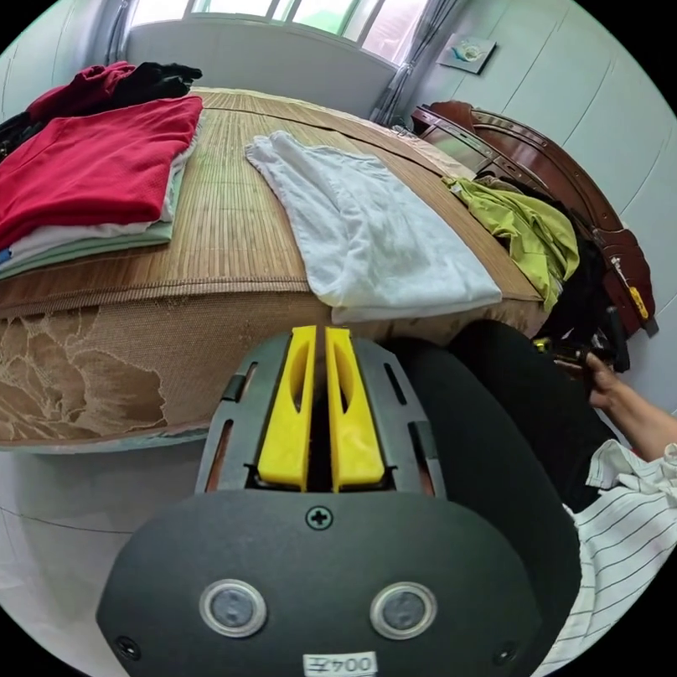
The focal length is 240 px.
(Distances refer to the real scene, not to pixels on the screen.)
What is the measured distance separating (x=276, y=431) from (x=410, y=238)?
13.69 inches

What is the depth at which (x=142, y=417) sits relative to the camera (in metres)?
0.216

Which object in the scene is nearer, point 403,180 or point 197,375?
point 197,375

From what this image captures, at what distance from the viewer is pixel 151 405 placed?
21.1 centimetres

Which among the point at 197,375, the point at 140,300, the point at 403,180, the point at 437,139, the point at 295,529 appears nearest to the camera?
the point at 295,529

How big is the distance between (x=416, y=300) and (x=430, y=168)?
129.2 centimetres

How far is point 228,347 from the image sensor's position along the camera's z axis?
222mm

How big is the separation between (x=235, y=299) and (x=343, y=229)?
0.158m

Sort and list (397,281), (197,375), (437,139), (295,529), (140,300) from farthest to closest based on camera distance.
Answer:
1. (437,139)
2. (397,281)
3. (197,375)
4. (140,300)
5. (295,529)

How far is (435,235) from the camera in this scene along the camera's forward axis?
42.1 cm

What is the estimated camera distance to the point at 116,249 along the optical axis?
0.162 m

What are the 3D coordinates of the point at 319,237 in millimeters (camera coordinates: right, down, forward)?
(-21, -118, 261)

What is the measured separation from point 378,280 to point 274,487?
0.740 feet

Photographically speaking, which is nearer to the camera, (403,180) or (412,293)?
(412,293)

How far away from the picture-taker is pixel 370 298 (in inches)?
9.30

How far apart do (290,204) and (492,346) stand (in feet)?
1.256

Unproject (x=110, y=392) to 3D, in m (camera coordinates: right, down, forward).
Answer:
(-0.239, 0.059, 0.171)

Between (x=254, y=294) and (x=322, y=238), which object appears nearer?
(x=254, y=294)

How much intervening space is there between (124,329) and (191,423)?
0.573ft

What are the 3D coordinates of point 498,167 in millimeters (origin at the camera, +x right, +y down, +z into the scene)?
(1321, -1343, 1356)

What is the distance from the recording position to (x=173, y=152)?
0.185 meters

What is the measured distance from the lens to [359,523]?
0.046m

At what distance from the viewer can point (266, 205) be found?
0.950 feet
